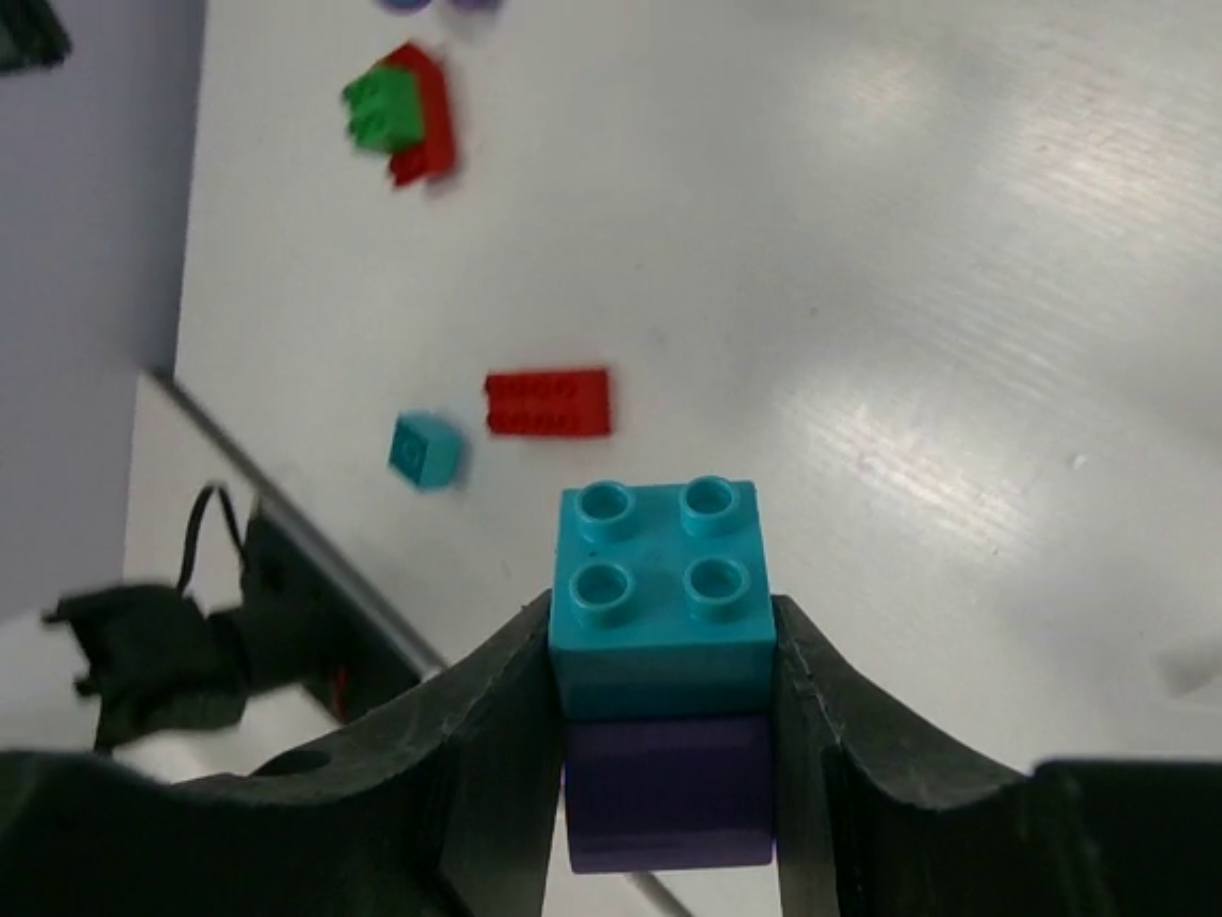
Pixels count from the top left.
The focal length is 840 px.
1. For a viewer looking at a mirror reflection of this photo, which item sits on the right-hand side, the purple bottom brick @ column 670, row 794 or the green brick @ column 380, row 97?
the green brick
2. Which vertical line of a 3x3 composition grid lies farther from the green brick @ column 380, row 97: left or right?
right
